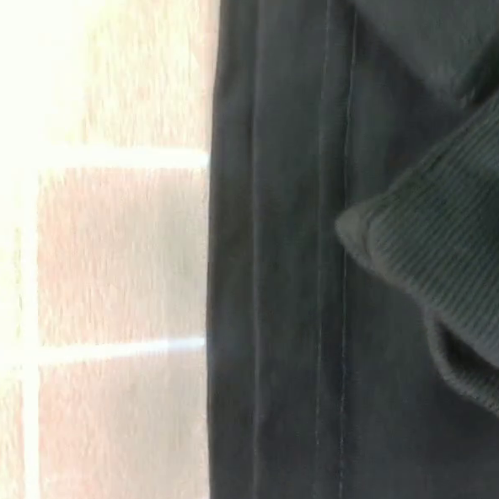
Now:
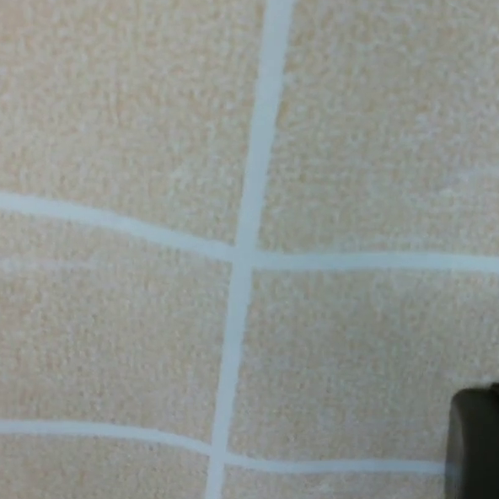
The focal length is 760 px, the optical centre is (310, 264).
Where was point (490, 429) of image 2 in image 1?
on the gripper
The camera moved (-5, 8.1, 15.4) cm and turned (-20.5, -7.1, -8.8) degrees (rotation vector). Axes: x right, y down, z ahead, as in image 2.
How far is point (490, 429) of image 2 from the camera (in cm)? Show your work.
In image 1: it moves with the camera, so can't triangulate
Estimated depth ~ 10.2 cm
